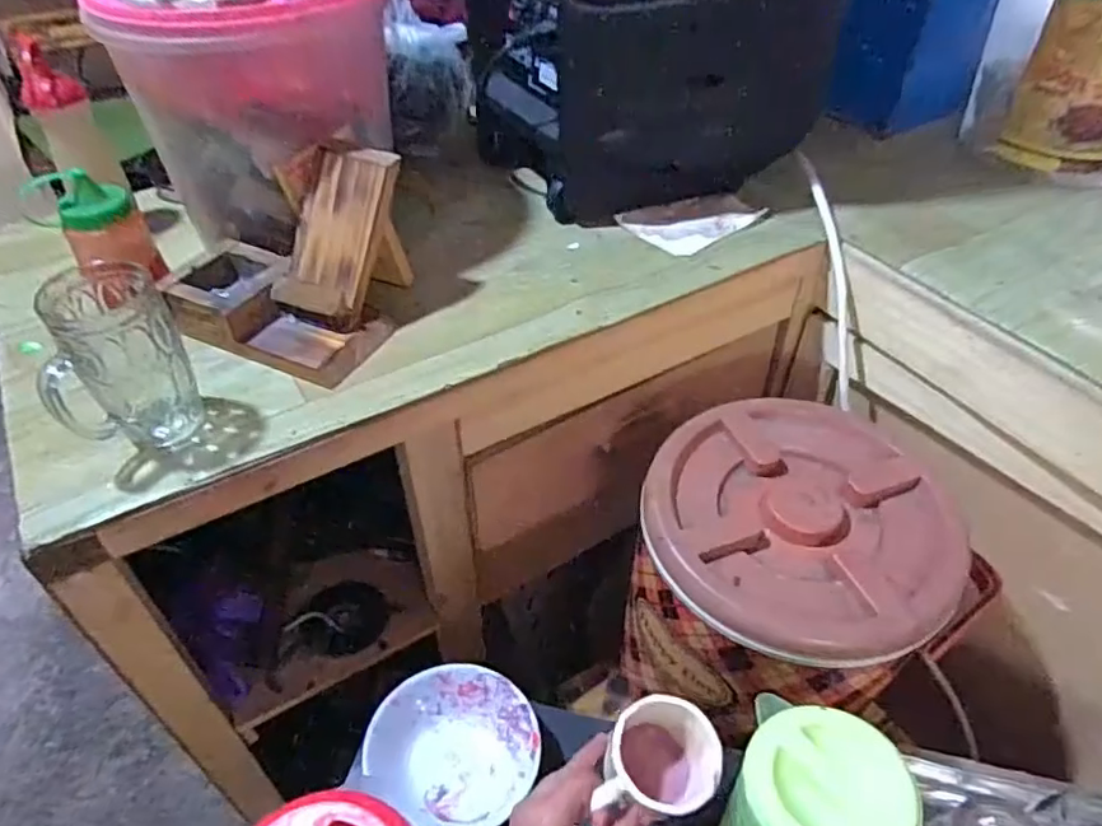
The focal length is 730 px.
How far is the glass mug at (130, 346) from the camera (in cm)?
55.3
